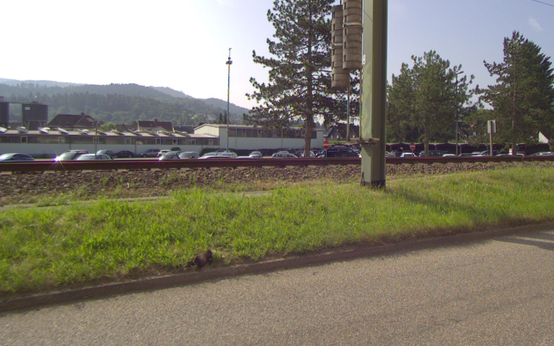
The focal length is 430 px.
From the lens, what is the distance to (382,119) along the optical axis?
8774 mm

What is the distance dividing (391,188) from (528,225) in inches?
97.2

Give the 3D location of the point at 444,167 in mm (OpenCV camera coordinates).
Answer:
(4663, -162, 11916)

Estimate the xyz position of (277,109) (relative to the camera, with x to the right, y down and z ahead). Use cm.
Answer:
(6, -397, 2780)

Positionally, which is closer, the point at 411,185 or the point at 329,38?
the point at 329,38

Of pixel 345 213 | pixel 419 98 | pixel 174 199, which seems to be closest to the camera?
pixel 174 199

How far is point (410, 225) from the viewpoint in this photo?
21.3 ft

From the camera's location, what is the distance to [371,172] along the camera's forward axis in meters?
8.89

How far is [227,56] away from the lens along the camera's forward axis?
2365 inches

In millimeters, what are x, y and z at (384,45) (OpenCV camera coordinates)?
(2233, -2554, 8761)

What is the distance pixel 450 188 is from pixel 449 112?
78.6 feet

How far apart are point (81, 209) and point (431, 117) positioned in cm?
3048

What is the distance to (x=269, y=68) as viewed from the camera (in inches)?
1130

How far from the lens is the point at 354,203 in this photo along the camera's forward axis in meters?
7.44

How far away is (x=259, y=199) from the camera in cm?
688

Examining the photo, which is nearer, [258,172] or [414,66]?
[258,172]

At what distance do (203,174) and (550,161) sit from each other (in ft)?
40.0

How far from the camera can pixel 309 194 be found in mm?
7438

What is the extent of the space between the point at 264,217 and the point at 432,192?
4.12 m

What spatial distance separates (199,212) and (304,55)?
24.5 metres

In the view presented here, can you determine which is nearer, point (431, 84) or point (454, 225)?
point (454, 225)

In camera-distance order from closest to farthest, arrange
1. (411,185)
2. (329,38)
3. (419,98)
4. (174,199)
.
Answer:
(174,199), (329,38), (411,185), (419,98)

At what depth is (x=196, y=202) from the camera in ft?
20.5
